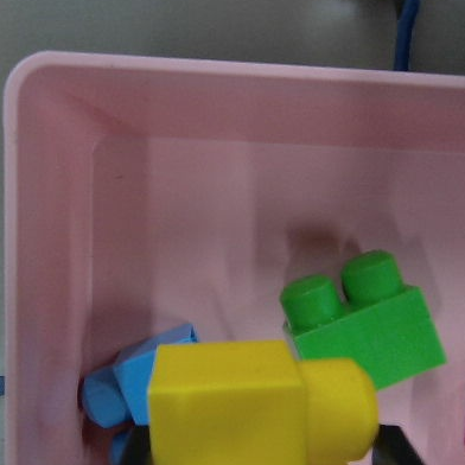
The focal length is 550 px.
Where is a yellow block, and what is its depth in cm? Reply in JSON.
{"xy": [228, 401], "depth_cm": 14.2}
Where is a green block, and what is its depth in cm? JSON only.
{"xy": [383, 327], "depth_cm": 25.1}
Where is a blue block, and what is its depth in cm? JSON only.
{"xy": [103, 402], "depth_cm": 25.0}
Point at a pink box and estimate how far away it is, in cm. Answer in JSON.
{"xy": [177, 188], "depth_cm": 27.2}
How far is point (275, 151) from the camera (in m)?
0.275
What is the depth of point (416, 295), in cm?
25.1
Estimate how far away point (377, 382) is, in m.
0.252
